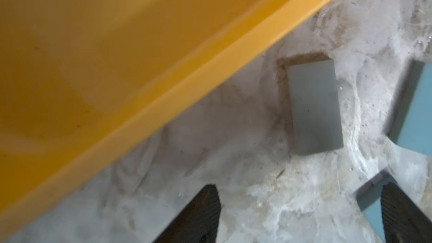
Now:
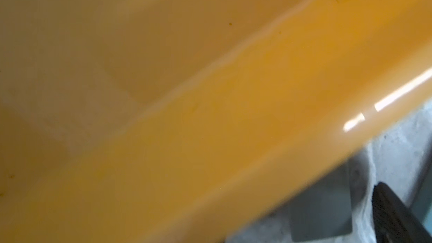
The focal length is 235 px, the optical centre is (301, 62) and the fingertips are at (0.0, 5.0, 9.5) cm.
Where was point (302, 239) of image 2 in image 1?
[304, 153]
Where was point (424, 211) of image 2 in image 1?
[398, 130]
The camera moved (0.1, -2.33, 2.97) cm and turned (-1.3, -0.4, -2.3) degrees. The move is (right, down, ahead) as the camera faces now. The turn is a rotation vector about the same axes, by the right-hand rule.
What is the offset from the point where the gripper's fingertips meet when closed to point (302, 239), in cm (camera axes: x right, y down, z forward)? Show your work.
Match in image 1: (304, 153)
Lens distortion: small
With the camera's turn undone = (304, 153) rotated by (1.3, 0.4, 2.3) degrees = (302, 147)
Disparity in y = 147 − 239 = -92 px
Pixels from centre = 147 − 62 = 85 px
Depth = (focal length × move down − pixels from centre × move ahead) ÷ disparity = (235 × (-2.33) − 85 × 2.97) ÷ (-92) = (-547.55 − 252.45) ÷ (-92) = -800 ÷ (-92) = 8.7 cm
Right of the camera ≈ 0.0 cm
Down from the camera ≈ 6.1 cm
Offset = (right, down, depth) − fingertips = (0.0, 6.1, 8.7) − (0.0, 5.0, 9.5) = (0.0, 1.1, -0.8) cm
Is that point where the fingertips would close? yes
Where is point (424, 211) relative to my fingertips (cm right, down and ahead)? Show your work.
Match in image 1: (398, 130)
Lens distortion: small
With the camera's turn undone = (398, 130) rotated by (1.3, 0.4, 2.3) degrees = (397, 128)
Disparity in y = 128 − 211 = -83 px
Pixels from centre = 128 − 62 = 66 px
Depth = (focal length × move down − pixels from centre × move ahead) ÷ disparity = (235 × (-2.33) − 66 × 2.97) ÷ (-83) = (-547.55 − 196.02) ÷ (-83) = -743.57 ÷ (-83) = 9.0 cm
Right of the camera ≈ 4.7 cm
Down from the camera ≈ 5.3 cm
Offset = (right, down, depth) − fingertips = (4.7, 5.3, 9.0) − (0.0, 5.0, 9.5) = (4.7, 0.3, -0.5) cm
Is that point where the fingertips would close? maybe
